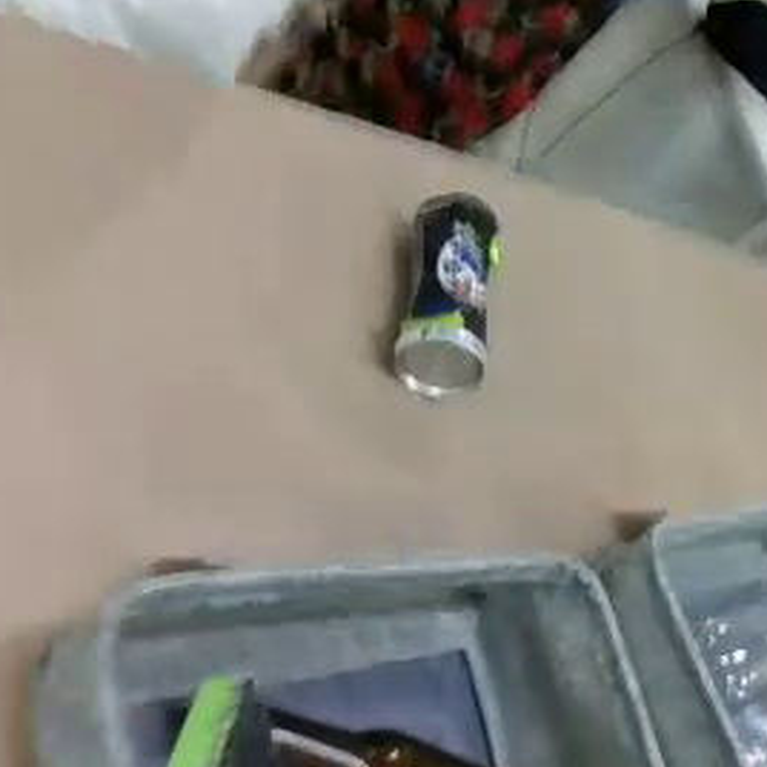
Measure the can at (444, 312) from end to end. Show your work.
Real span ~ 13.3 cm
Endpoints: (434, 397), (459, 195)
Span in pixels = sqrt((459 - 434)**2 + (397 - 195)**2) = 204 px
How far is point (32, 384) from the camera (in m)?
0.442
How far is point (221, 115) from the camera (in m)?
0.605
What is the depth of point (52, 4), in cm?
59.0
